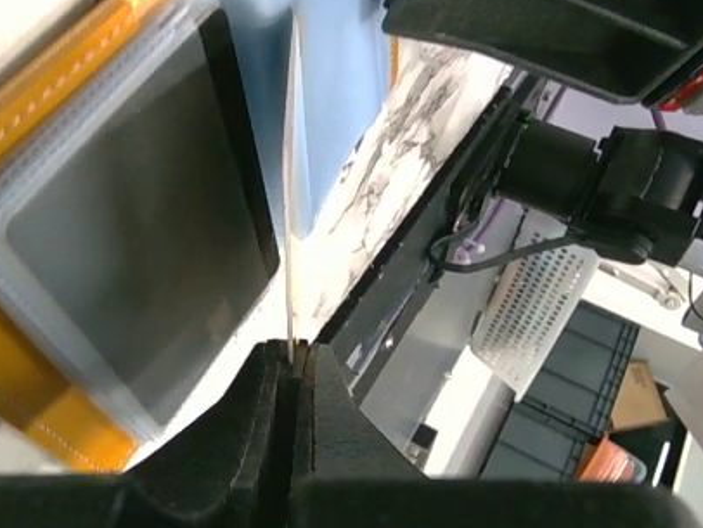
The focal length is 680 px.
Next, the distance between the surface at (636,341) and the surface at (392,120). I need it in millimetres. About 2942 millimetres, straight-line.
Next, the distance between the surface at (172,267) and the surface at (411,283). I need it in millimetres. About 314 millimetres, straight-line.
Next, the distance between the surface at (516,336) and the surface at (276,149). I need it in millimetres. About 914 millimetres, straight-line.
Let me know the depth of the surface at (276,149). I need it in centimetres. Approximately 15.5 centimetres.
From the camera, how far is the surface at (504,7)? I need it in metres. I'd estimate 0.176 metres.
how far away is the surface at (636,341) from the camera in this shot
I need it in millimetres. Roughly 2925 millimetres.
